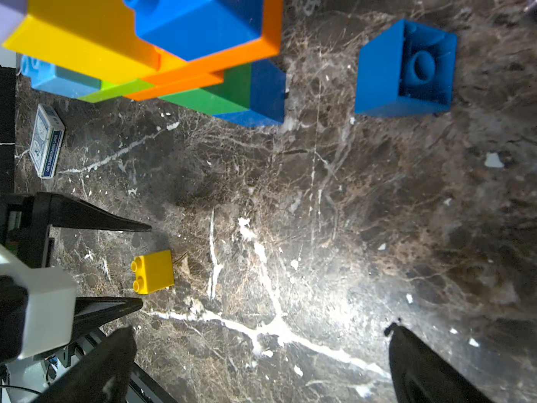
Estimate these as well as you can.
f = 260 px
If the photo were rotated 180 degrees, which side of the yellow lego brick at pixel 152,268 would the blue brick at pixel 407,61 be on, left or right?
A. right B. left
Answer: B
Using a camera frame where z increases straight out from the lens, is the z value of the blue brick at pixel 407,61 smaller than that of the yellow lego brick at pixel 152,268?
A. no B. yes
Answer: B
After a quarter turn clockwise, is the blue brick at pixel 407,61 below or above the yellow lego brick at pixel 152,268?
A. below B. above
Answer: A
